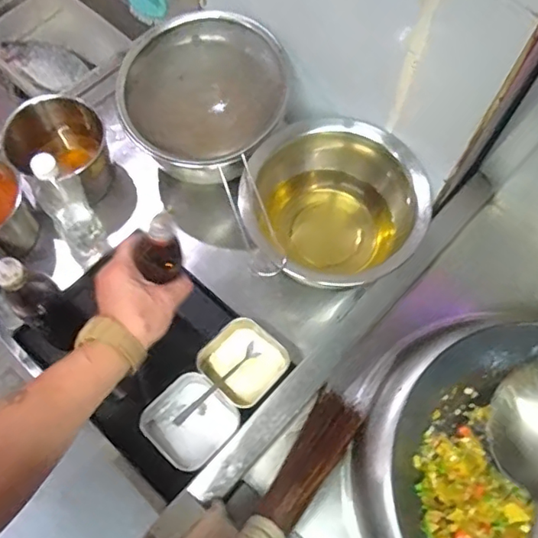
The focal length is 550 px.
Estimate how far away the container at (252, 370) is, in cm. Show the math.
Edge pixels: (216, 335), (271, 388)
True size ~ 10.9 cm
Size in pixels = sqrt((271 - 216)**2 + (388 - 335)**2) = 76 px
Distance from the camera = focal length * true size / size in pixels = 550 * 10.9 / 76 = 78.9 cm
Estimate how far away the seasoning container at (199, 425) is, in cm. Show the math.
Edge pixels: (160, 454), (222, 392)
True size ~ 12.1 cm
Size in pixels = sqrt((222 - 160)**2 + (454 - 392)**2) = 88 px
Distance from the camera = focal length * true size / size in pixels = 550 * 12.1 / 88 = 75.6 cm
